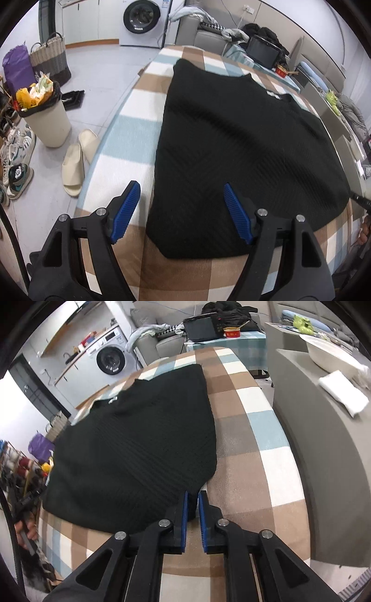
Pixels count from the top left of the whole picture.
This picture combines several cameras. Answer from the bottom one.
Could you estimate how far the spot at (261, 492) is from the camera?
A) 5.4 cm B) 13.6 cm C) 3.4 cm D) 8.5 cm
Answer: B
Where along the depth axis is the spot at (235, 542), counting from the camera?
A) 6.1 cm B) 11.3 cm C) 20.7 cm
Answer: A
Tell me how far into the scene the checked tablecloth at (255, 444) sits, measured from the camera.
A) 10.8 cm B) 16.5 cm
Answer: B
